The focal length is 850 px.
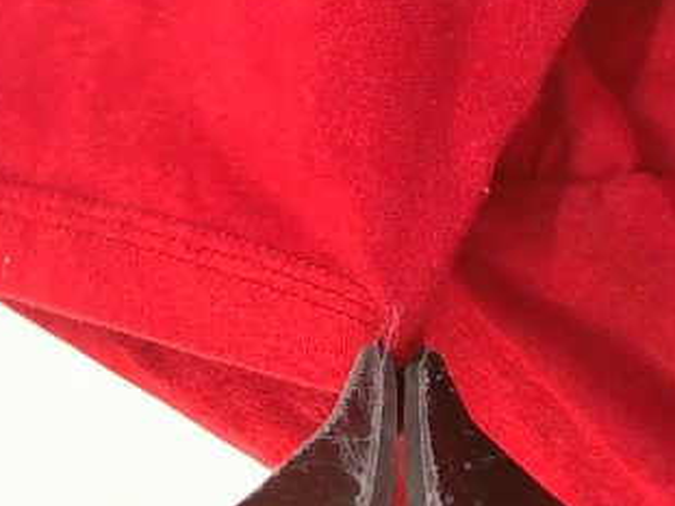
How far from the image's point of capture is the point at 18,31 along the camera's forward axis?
19.7 centimetres

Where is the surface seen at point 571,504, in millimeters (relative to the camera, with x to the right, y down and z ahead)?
(50, 53, 176)

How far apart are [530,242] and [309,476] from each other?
0.300 ft

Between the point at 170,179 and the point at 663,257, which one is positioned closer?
the point at 663,257

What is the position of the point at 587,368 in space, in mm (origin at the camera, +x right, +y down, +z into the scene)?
(50, 23, 165)

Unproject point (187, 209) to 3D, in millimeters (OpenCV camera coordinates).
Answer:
(-30, -9, 174)

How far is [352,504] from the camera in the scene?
0.271ft

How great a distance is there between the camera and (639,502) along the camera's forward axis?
16.4cm

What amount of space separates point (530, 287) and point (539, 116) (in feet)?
0.114

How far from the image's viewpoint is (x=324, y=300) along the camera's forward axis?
0.529 feet

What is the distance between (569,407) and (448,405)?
6.4cm

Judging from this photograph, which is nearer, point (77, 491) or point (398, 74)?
point (398, 74)

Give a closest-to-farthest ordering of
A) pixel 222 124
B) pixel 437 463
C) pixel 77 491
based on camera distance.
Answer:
pixel 437 463
pixel 222 124
pixel 77 491

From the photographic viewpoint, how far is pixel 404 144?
0.154 m

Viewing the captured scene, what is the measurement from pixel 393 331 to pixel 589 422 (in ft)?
0.162

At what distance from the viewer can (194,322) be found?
6.73 inches

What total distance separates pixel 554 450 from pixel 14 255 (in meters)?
0.121

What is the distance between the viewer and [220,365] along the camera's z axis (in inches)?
8.49

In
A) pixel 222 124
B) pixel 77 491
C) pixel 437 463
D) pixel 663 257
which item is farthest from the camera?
pixel 77 491

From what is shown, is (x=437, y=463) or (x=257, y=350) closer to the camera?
(x=437, y=463)

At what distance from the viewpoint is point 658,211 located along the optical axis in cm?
15.1

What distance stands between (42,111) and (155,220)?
0.039m

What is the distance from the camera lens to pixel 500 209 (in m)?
0.171
